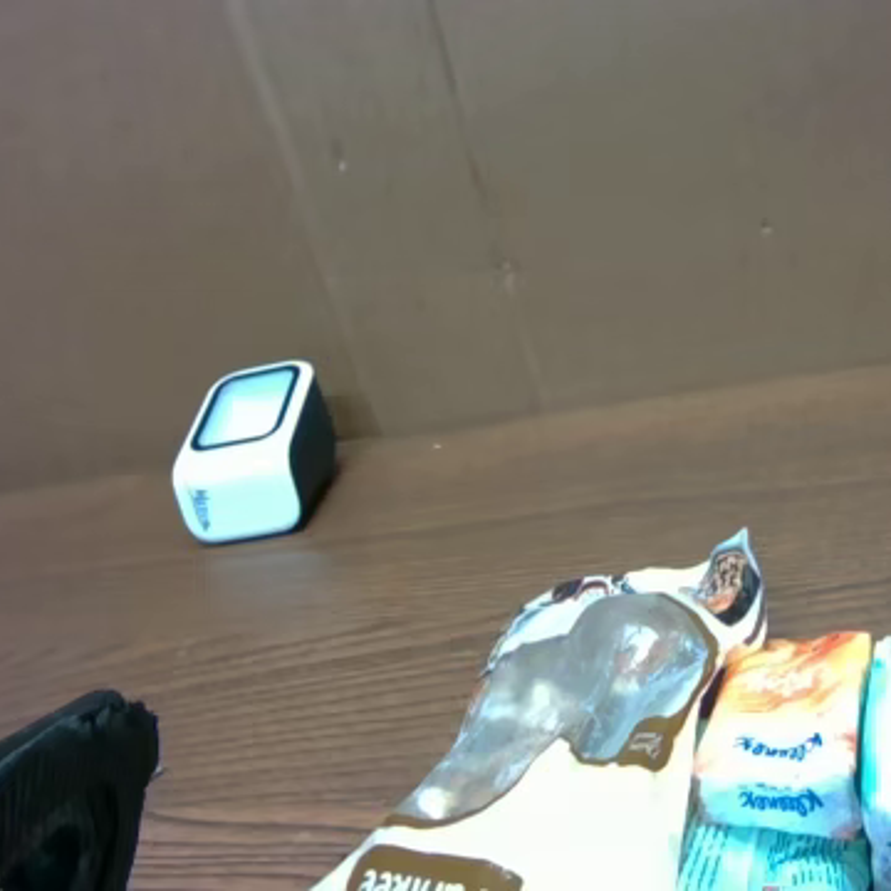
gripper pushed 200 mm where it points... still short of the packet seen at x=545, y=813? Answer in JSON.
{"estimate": false}

